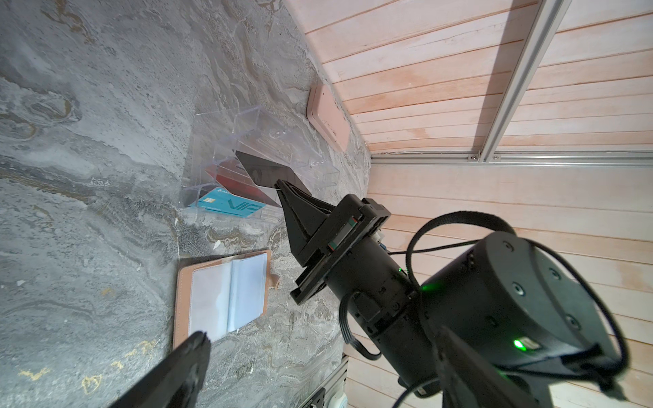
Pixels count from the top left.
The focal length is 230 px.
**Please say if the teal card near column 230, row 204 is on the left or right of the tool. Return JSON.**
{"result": "left"}

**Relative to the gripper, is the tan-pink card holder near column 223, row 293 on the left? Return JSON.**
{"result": true}

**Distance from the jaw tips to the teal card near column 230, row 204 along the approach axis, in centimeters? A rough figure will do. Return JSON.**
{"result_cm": 19}

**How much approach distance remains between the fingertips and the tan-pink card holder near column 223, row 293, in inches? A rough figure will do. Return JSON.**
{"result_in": 6}

